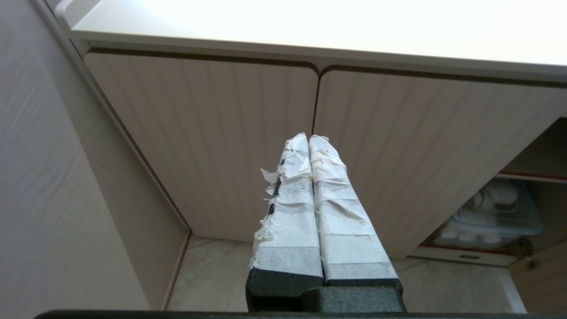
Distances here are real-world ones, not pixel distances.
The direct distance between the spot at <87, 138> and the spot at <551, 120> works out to 88cm.
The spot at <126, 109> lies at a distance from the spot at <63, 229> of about 27cm.
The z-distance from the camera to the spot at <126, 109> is 60cm.
